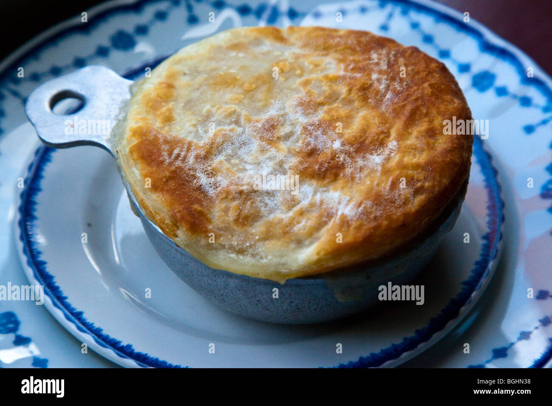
<question>Distance from camera to the dish handle at (91,111): does it exceed 8.1 in?
(a) No
(b) Yes</question>
<answer>(b) Yes</answer>
<question>Does the camera see pixel (511,306) at a greater distance than the hole in handle at (66,102)?
(a) No
(b) Yes</question>
<answer>(a) No</answer>
<question>camera to the gray ceramic ramekin at (214,281) distance pls
(a) 15.2 in
(b) 22.8 in
(c) 10.2 in
(d) 6.8 in</question>
<answer>(c) 10.2 in</answer>
<question>Pixel (240,103) and pixel (292,265): which one is nearer to the camera?
(a) pixel (292,265)
(b) pixel (240,103)</question>
<answer>(a) pixel (292,265)</answer>
